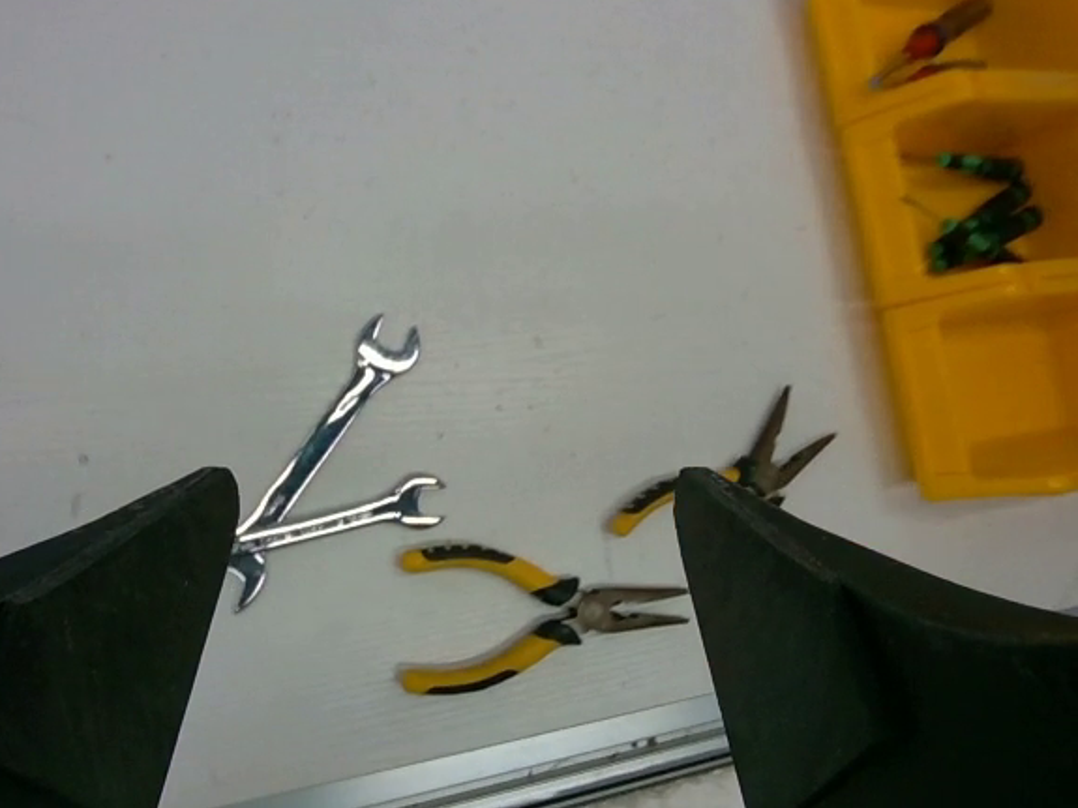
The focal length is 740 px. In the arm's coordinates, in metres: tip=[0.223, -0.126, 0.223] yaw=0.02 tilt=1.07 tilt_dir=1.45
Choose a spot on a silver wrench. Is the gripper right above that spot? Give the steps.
Silver wrench: at (400, 505)
Spot straight below the gripper: (359, 510)
Gap right in the image ~ 0.020 m
Gap up in the image ~ 0.004 m
Image right, in the arm's axes = (cos(yaw), sin(yaw)) = (cos(0.02), sin(0.02)) = (1.000, 0.020)
Image up, in the arm's axes = (-sin(yaw), cos(yaw)) = (-0.020, 1.000)
Move = gap right * image right + gap up * image up = 0.020 * (1.000, 0.020) + 0.004 * (-0.020, 1.000) = (0.020, 0.004) m
Target = tip + move = (0.223, -0.126) + (0.020, 0.004) = (0.243, -0.122) m
Length of the move = sqrt(0.020**2 + 0.004**2) = 0.02040 m
Lined up (within 0.02 m)? 0.02040 >= 0.02, so no
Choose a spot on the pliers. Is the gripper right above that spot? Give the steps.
Pliers: at (587, 606)
Spot straight below the gripper: (359, 510)
Gap right in the image ~ 0.120 m
Gap up in the image ~ -0.049 m
Image right, in the arm's axes = (cos(yaw), sin(yaw)) = (cos(0.02), sin(0.02)) = (1.000, 0.020)
Image up, in the arm's axes = (-sin(yaw), cos(yaw)) = (-0.020, 1.000)
Move = gap right * image right + gap up * image up = 0.120 * (1.000, 0.020) + (-0.049) * (-0.020, 1.000) = (0.121, -0.047) m
Target = tip + move = (0.223, -0.126) + (0.121, -0.047) = (0.344, -0.173) m
Length of the move = sqrt(0.121**2 + (-0.047)**2) = 0.130 m
Lined up (within 0.02 m)? 0.130 >= 0.02, so no
